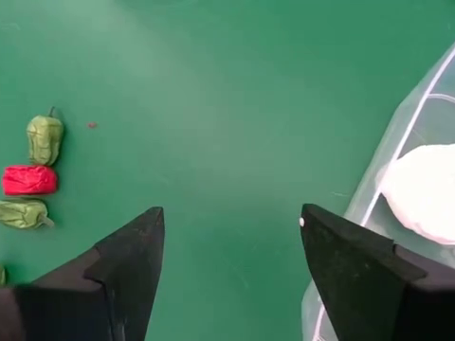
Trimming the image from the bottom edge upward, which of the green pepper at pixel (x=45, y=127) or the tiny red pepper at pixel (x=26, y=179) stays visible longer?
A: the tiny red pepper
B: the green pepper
B

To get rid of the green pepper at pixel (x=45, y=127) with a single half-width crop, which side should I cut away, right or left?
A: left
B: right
A

